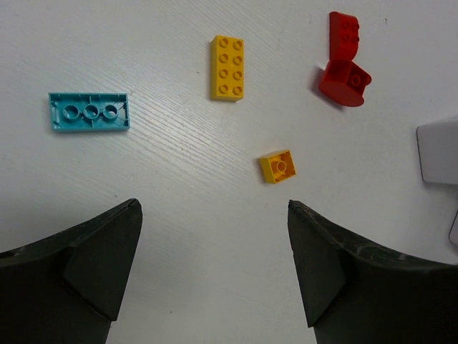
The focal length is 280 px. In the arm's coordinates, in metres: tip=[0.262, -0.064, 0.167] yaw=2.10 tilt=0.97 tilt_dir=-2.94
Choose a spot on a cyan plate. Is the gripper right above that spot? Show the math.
Cyan plate: at (89, 112)
Where the gripper would land: (156, 192)
Error right in the image ≈ -0.064 m
Error up in the image ≈ 0.075 m
Image right, in the arm's axes = (cos(yaw), sin(yaw)) = (cos(2.10), sin(2.10)) = (-0.505, 0.863)
Image up, in the arm's axes = (-sin(yaw), cos(yaw)) = (-0.863, -0.505)
Move = error right × image right + error up × image up = -0.064 × (-0.505, 0.863) + 0.075 × (-0.863, -0.505) = (-0.032, -0.093) m
Goal = tip + move = (0.262, -0.064) + (-0.032, -0.093) = (0.230, -0.157) m
Distance to move = √((-0.032)² + (-0.093)²) = 0.098 m
Lined up (within 0.02 m)? 0.098 ≥ 0.02, so no
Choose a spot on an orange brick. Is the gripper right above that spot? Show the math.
Orange brick: at (278, 165)
Where the gripper would land: (156, 192)
Error right in the image ≈ 0.138 m
Error up in the image ≈ 0.030 m
Image right, in the arm's axes = (cos(yaw), sin(yaw)) = (cos(2.10), sin(2.10)) = (-0.505, 0.863)
Image up, in the arm's axes = (-sin(yaw), cos(yaw)) = (-0.863, -0.505)
Move = error right × image right + error up × image up = 0.138 × (-0.505, 0.863) + 0.030 × (-0.863, -0.505) = (-0.096, 0.104) m
Goal = tip + move = (0.262, -0.064) + (-0.096, 0.104) = (0.166, 0.040) m
Distance to move = √((-0.096)² + 0.104²) = 0.142 m
Lined up (within 0.02 m)? 0.142 ≥ 0.02, so no
